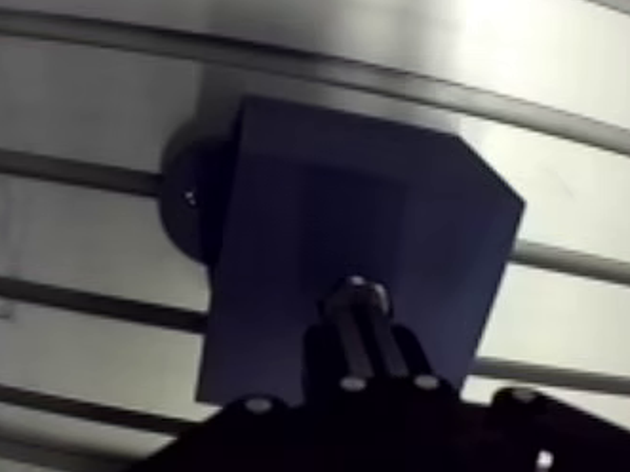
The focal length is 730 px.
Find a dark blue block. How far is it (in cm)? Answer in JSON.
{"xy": [370, 198], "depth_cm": 17.7}
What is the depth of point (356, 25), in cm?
22.6
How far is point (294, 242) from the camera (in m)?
0.181
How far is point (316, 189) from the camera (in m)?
0.176
